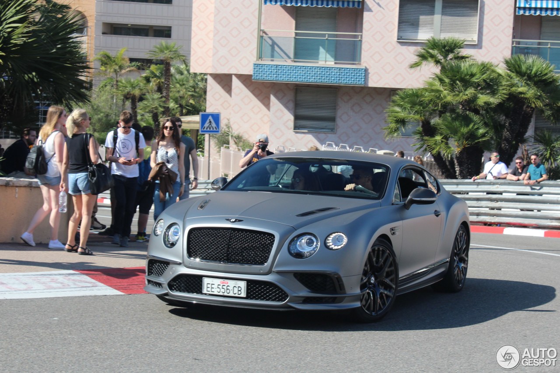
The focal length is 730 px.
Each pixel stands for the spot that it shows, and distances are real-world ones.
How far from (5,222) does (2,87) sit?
340 cm

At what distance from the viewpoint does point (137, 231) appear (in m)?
11.9

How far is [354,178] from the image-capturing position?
7.18 meters

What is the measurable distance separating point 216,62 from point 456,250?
21341 mm

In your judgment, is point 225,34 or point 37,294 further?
point 225,34

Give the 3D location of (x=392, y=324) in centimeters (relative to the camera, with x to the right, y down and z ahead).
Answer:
(100, 122, 643)

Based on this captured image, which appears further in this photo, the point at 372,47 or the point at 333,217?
the point at 372,47

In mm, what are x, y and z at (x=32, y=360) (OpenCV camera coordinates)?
(-1630, 1147, 4789)

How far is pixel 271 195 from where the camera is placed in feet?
22.5

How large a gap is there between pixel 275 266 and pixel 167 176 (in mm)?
4994

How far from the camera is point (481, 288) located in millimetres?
8695

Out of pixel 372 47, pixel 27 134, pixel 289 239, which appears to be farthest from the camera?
pixel 372 47

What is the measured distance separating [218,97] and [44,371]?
2611 centimetres

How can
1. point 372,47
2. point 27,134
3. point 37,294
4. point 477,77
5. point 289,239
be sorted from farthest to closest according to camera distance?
point 372,47, point 477,77, point 27,134, point 37,294, point 289,239

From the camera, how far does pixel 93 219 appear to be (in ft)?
41.4

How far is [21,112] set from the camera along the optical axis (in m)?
13.4

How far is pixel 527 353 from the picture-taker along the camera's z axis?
561 cm

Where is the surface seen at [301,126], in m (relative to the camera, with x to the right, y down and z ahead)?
(0.84, -2.32, 28.08)

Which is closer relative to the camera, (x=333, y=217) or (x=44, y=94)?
(x=333, y=217)

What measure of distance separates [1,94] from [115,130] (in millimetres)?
3513

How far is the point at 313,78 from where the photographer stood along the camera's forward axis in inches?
1051

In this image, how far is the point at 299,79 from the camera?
26.8 meters

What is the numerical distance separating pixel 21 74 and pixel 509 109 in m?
13.5
